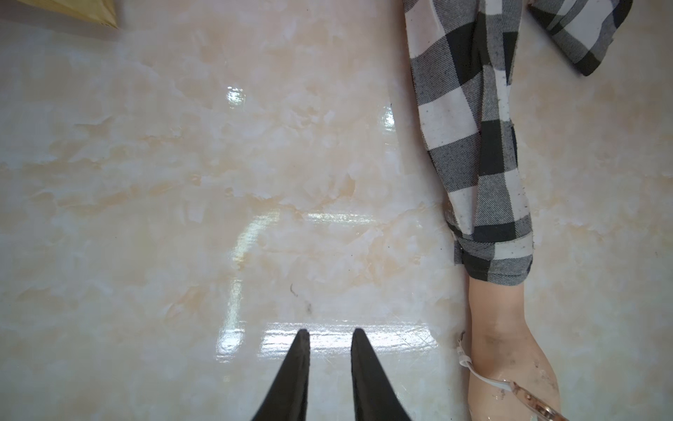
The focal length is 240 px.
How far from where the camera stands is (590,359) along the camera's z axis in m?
0.265

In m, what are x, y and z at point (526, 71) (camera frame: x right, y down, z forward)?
(0.213, -0.140, 0.259)

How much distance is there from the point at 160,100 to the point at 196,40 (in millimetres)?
59

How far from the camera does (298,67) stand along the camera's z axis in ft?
0.717

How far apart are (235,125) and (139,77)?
3.31 inches

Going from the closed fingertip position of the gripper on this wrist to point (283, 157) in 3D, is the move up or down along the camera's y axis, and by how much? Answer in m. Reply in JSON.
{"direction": "up", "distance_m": 0.093}

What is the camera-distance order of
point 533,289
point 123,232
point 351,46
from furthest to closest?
point 533,289 → point 351,46 → point 123,232

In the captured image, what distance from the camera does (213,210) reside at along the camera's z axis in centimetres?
20.4

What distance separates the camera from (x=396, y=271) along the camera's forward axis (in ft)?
0.754

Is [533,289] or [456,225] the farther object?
[533,289]

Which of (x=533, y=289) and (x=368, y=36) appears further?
(x=533, y=289)

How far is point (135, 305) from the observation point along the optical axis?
19.2 centimetres

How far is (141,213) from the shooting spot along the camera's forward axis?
0.639 ft

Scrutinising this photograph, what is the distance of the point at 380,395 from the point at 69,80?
11.57 inches

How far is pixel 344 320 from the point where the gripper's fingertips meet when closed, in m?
0.135

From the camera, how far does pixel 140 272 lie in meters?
0.194

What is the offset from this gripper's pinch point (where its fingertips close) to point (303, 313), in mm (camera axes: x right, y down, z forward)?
(-28, 40, 119)

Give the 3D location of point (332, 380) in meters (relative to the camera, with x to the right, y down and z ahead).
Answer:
(-0.001, 0.150, 0.218)

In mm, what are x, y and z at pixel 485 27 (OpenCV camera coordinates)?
(119, -131, 183)

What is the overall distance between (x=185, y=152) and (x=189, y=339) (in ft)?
0.488

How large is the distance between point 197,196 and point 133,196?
50 mm

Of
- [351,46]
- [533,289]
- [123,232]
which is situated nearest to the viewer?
[123,232]

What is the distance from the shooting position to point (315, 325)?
216mm

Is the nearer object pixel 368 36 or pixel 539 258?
pixel 368 36

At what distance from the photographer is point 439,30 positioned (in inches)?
7.57

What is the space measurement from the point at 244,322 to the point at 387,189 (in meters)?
0.173

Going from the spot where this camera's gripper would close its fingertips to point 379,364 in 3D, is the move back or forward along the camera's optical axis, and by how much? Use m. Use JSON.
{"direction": "back", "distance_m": 0.022}
